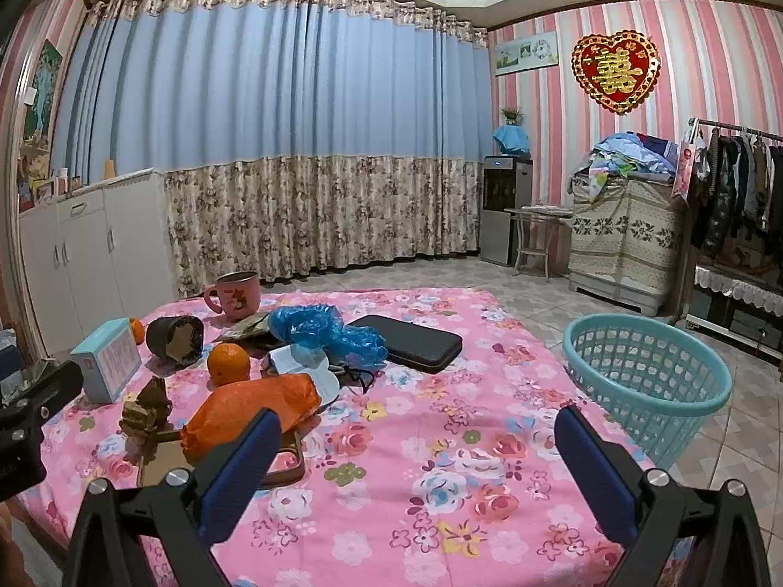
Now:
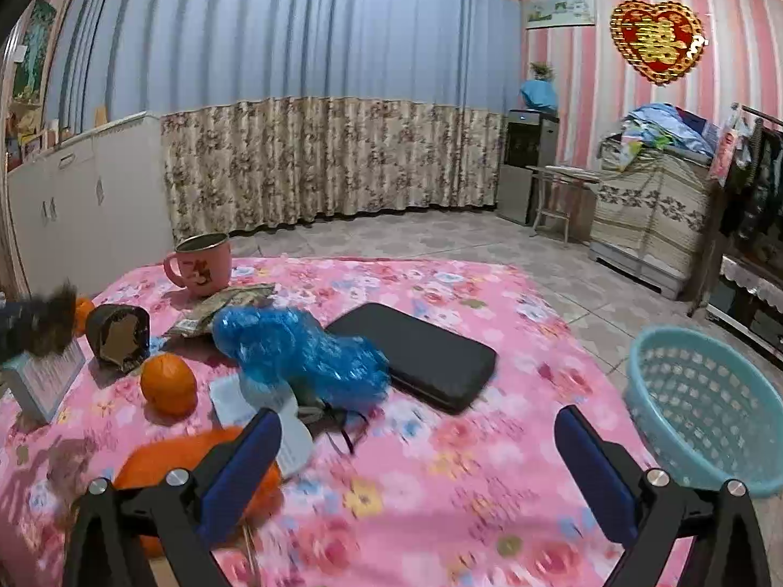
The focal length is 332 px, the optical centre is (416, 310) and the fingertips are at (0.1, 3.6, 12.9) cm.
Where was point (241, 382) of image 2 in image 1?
[292, 349]
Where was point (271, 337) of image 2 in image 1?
[313, 319]
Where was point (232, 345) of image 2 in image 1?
[284, 328]
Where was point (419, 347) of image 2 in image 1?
[407, 336]
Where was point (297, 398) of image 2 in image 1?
[328, 359]
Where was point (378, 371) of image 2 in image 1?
[380, 346]
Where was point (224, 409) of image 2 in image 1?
[281, 364]
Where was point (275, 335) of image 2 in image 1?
[315, 318]
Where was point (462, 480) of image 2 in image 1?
[437, 400]
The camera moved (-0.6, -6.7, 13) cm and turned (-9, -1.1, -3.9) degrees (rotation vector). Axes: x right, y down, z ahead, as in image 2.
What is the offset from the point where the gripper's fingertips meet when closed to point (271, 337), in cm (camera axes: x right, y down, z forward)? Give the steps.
Match in image 1: (313, 319)
Lens distortion: small
With the camera's turn undone = (313, 319) rotated by (9, 1.1, 3.9) degrees = (320, 260)
Shift in y = 260 − 337 = -77 px
Pixels from centre = 260 − 310 = -50 px
Depth = (focal length × move down − pixels from centre × move ahead) / shift = (332 × (-6.7) − (-50) × 13) / (-77) = (-2224.4 − (-650)) / (-77) = -1574.4 / (-77) = 20.4 cm
Right of the camera ≈ -9.6 cm
Down from the camera ≈ 1.7 cm
Offset = (right, down, depth) − fingertips = (-9.6, 1.7, 20.4) − (0.1, 3.6, 12.9) = (-9.7, -1.9, 7.5) cm
Between the fingers? no
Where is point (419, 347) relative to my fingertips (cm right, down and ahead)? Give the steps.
Match in image 1: (407, 336)
Lens distortion: small
With the camera's turn undone = (407, 336) rotated by (9, 1.1, 3.9) degrees = (413, 283)
Shift in y = 283 − 347 = -64 px
Pixels from centre = 283 − 310 = -27 px
Depth = (focal length × move down − pixels from centre × move ahead) / shift = (332 × (-6.7) − (-27) × 13) / (-64) = (-2224.4 − (-351)) / (-64) = -1873.4 / (-64) = 29.3 cm
Right of the camera = (x − centre x) × depth / focal length = (419 − 416) × 29.3 / 332 = 0.3 cm
Down from the camera = (y − centre y) × depth / focal length = (347 − 310) × 29.3 / 332 = 3.3 cm
Offset = (right, down, depth) − fingertips = (0.3, 3.3, 29.3) − (0.1, 3.6, 12.9) = (0.2, -0.3, 16.4) cm
Between the fingers? no
